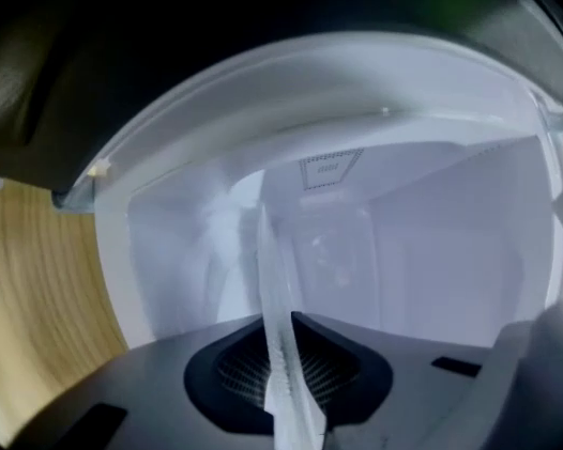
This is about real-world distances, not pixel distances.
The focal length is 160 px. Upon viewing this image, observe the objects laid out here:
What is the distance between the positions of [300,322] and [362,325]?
28.6 cm

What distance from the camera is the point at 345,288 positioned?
27.9cm

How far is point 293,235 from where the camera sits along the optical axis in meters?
0.290

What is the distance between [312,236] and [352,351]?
0.782 feet

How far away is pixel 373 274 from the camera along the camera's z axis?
0.894 feet

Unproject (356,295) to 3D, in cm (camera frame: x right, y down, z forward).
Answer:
(14.5, 13.4, 27.5)

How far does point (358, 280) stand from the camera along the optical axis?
0.276 meters

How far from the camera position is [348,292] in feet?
0.912

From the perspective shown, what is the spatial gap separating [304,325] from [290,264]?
20.9cm

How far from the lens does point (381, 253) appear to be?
0.877 ft

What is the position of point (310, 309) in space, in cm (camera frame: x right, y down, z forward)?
(5.7, 16.3, 28.5)

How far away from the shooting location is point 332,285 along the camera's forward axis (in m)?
0.282

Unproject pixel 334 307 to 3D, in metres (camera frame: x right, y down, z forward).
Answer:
(0.103, 0.158, 0.281)

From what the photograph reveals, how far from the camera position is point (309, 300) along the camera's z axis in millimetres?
286

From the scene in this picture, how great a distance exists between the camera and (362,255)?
0.277m
